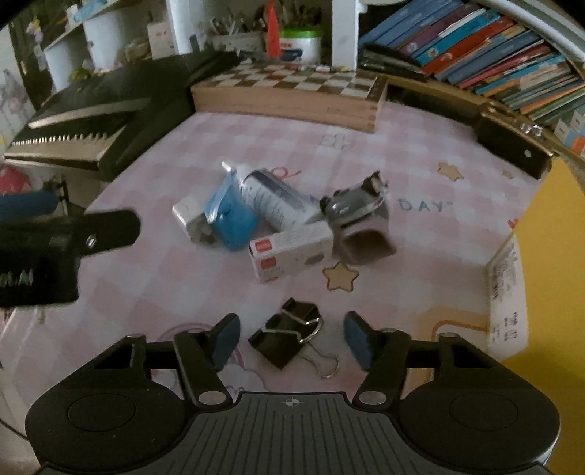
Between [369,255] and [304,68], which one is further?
[304,68]

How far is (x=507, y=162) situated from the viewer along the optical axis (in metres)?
0.29

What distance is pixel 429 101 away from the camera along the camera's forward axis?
392 millimetres

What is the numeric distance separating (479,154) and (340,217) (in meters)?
0.29

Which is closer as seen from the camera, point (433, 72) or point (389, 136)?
point (389, 136)

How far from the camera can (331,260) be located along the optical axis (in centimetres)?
20.1

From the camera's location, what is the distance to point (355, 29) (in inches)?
12.56

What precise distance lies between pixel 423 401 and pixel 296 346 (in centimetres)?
11.4

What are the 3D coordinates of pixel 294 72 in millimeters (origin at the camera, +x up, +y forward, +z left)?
(278, 357, -2)

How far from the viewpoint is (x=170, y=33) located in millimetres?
473

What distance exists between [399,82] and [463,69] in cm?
14.6

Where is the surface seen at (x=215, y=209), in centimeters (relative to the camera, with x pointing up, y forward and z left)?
(3.1, 18.9, 5.6)

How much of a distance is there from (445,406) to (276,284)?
0.499 ft

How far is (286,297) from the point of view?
0.18 meters

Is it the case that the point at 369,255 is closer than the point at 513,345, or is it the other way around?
the point at 513,345

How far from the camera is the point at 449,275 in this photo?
0.19m

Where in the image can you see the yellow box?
(548, 256)

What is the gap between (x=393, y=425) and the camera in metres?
0.04
